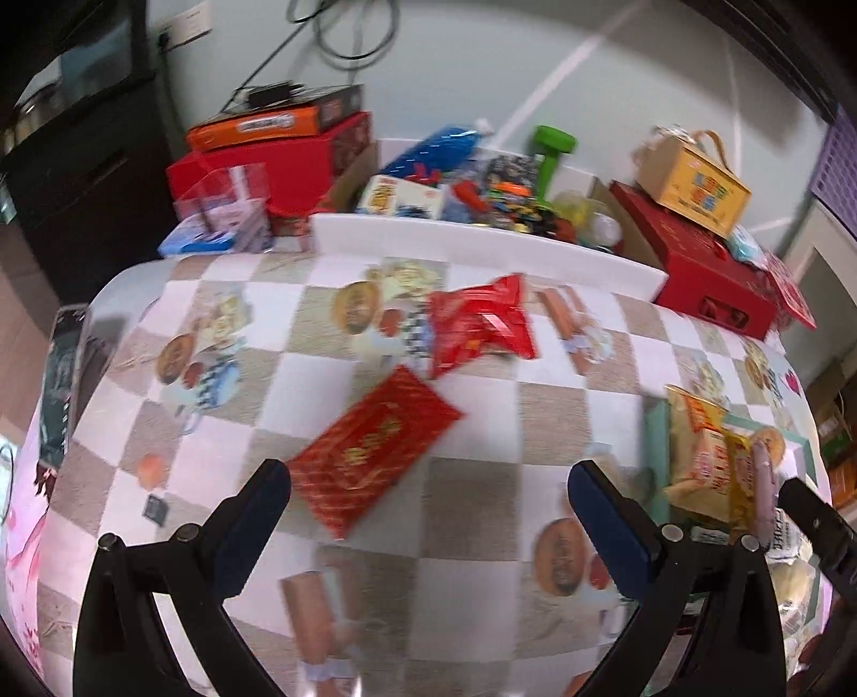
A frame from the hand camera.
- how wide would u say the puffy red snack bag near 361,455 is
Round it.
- 5 cm.
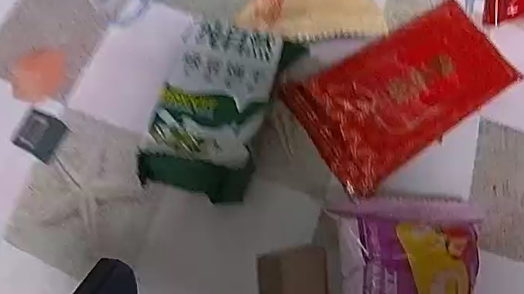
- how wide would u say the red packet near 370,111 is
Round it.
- 5 cm.
